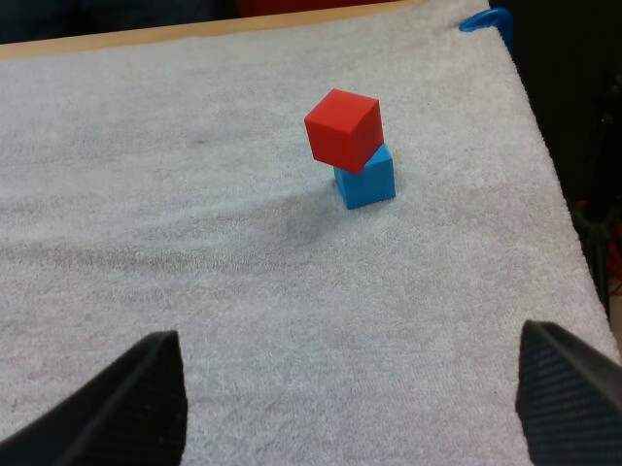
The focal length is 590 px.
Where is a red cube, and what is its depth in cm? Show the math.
Pixel: (344, 125)
Opposite edges: (334, 165), (353, 93)
Apparent size = sqrt((353 - 334)**2 + (165 - 93)**2) = 74 px
Actual size ~ 5.3 cm
Distance from the camera = focal length * actual size / apparent size = 590 * 5.3 / 74 = 42.3 cm
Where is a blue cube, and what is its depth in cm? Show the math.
Pixel: (363, 188)
Opposite edges: (338, 187), (393, 169)
Apparent size = sqrt((393 - 338)**2 + (187 - 169)**2) = 58 px
Actual size ~ 4.4 cm
Distance from the camera = focal length * actual size / apparent size = 590 * 4.4 / 58 = 44.8 cm
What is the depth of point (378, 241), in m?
0.437
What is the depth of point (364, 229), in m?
0.447
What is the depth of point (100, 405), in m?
0.083
